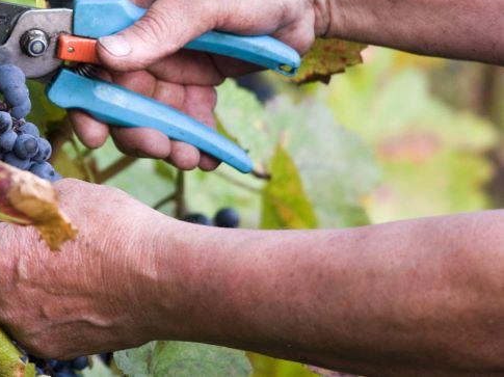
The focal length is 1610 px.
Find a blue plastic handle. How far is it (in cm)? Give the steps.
Location: (215, 43)
Edges: (74, 7), (298, 61)
Apparent span = sqrt((298 - 74)^2 + (61 - 7)^2) = 230 px
True span ≈ 12.8 cm
Depth = focal length * true span / apparent span = 1610 * 12.8 / 230 = 89.6 cm
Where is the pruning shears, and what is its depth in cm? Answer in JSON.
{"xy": [77, 47], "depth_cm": 85.3}
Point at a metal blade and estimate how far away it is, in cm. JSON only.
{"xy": [10, 45], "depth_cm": 84.6}
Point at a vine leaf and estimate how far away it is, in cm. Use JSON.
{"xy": [11, 195], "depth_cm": 67.7}
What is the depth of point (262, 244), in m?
0.76
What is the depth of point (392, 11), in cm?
97.9
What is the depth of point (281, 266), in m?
0.75
